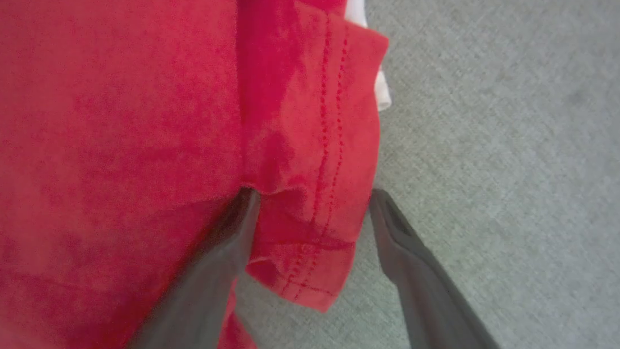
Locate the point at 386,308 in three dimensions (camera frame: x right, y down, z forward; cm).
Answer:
(3.0, 5.2, 11.1)

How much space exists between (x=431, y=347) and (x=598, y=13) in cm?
15.4

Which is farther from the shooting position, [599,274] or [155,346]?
[599,274]

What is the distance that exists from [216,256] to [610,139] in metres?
0.169

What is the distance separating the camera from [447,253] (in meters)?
0.112

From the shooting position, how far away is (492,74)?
107 mm

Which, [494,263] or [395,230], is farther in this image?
[494,263]

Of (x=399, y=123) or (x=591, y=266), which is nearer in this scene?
(x=399, y=123)

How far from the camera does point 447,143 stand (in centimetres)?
10.6

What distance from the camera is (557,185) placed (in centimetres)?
11.8

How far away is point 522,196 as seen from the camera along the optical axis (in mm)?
115

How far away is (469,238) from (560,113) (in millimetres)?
65

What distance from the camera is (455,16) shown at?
101 mm

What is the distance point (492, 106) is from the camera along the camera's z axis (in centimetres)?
10.8

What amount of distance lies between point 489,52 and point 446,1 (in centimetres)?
2.5

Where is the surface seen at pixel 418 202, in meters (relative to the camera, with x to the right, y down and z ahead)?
(0.041, 0.011, 0.107)

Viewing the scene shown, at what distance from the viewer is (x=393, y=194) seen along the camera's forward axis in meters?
0.104
